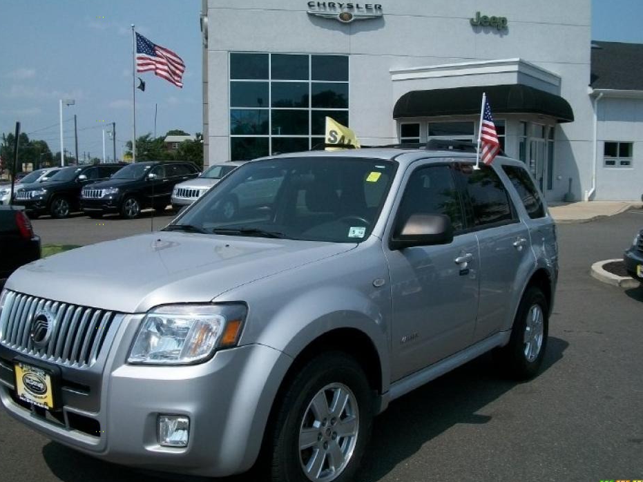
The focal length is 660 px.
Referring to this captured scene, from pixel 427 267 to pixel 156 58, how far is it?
24.1 meters

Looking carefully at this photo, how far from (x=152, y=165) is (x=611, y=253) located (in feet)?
47.7

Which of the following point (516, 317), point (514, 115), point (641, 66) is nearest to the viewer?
point (516, 317)

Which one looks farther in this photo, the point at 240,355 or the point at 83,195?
the point at 83,195

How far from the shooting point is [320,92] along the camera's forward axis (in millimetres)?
26136

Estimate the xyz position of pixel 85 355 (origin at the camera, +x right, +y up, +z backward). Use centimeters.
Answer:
(-107, -52, -300)

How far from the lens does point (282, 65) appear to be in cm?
2580

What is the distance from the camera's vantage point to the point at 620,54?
34107 millimetres

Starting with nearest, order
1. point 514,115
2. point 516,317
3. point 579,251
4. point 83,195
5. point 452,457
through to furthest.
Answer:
point 452,457
point 516,317
point 579,251
point 83,195
point 514,115

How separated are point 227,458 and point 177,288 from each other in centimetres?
78

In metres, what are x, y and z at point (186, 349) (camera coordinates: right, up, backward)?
(-0.59, -0.48, -2.90)

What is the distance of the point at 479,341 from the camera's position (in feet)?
16.1

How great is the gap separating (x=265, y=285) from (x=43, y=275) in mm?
1236

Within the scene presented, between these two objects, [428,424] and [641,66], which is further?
[641,66]

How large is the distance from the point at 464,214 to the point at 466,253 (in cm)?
36

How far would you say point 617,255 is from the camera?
13449mm

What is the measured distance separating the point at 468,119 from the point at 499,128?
123cm

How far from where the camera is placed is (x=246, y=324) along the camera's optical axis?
298cm

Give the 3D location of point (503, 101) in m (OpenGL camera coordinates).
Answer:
(6.56, 5.03, -24.12)

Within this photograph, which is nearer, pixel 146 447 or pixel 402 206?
pixel 146 447

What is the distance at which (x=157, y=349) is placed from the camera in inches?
114

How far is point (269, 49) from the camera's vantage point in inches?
1004

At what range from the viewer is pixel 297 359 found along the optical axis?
322 cm
